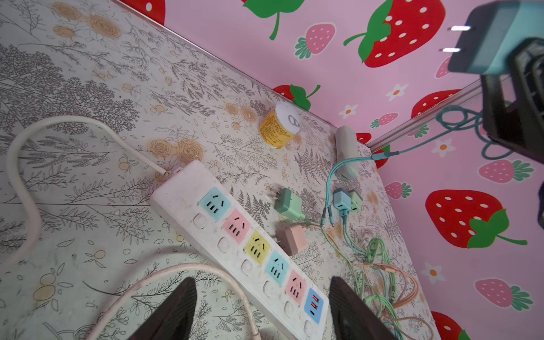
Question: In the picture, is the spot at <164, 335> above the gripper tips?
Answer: No.

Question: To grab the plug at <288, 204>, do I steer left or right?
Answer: Right.

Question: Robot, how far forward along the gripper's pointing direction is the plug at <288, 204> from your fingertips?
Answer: 227 mm.

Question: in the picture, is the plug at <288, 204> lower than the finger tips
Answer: No.

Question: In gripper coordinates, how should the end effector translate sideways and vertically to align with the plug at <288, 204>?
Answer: Right by 47 mm, down by 107 mm.

